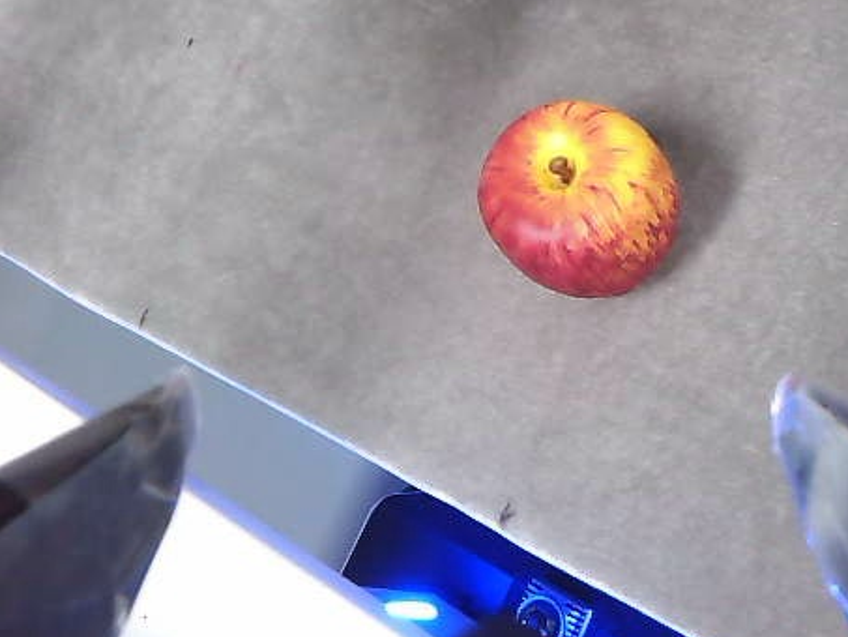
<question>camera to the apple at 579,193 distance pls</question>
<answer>about 29.3 cm</answer>
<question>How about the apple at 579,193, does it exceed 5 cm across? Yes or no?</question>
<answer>yes</answer>
